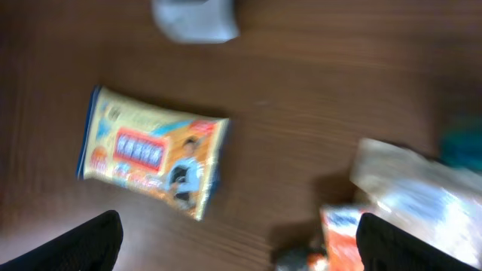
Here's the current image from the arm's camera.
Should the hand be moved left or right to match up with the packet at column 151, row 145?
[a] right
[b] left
b

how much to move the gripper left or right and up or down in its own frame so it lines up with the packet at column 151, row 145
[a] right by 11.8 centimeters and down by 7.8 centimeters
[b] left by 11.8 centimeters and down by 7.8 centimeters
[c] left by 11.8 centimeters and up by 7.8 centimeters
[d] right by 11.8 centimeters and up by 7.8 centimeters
b

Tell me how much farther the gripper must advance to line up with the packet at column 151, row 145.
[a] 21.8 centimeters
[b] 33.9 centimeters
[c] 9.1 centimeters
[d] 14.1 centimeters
a

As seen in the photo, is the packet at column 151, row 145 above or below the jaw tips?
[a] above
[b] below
a

